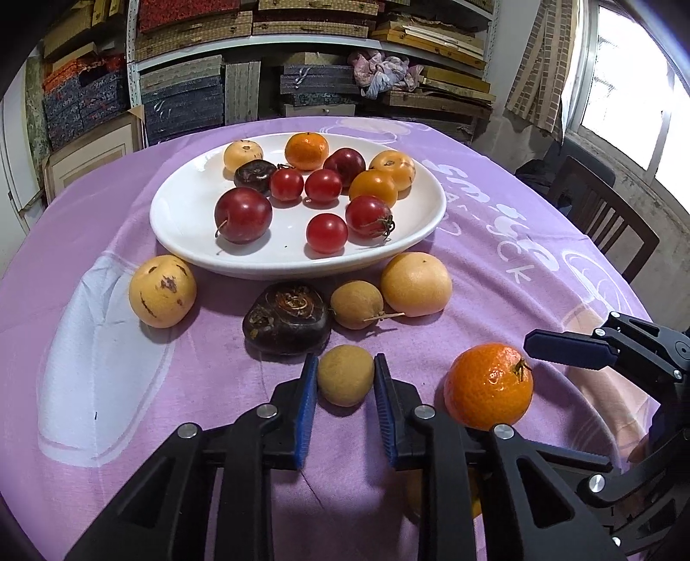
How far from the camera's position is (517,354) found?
0.105 meters

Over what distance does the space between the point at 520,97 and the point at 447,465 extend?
1.733 m

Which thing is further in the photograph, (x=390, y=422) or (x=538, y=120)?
(x=538, y=120)

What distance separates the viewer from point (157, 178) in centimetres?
24.1

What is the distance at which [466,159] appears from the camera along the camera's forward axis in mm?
416

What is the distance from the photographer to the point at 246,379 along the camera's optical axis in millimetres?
125

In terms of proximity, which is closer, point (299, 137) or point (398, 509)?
point (398, 509)

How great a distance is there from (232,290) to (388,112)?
4.438 feet

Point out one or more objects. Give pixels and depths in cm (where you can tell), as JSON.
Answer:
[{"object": "small round tan fruit", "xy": [345, 380], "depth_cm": 10.6}, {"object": "pale yellow fruit", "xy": [415, 283], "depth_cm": 14.5}, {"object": "chair", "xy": [603, 225]}, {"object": "dark brown fruit", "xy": [287, 319], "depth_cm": 12.6}, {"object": "white plate", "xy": [186, 216], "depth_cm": 19.1}, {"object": "tangerine", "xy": [489, 386], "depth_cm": 9.6}]

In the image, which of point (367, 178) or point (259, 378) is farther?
point (367, 178)

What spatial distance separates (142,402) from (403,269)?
16.8 cm

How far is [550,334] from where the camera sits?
0.112 m

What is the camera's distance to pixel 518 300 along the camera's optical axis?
0.562 feet

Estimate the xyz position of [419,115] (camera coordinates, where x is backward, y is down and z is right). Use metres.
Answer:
(-1.143, -0.957, 0.392)

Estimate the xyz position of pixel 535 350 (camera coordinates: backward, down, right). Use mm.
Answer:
(-120, 32, 108)

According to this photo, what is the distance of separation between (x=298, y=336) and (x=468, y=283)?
0.132 metres

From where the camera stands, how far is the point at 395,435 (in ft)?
0.234

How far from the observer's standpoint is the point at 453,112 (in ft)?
3.855
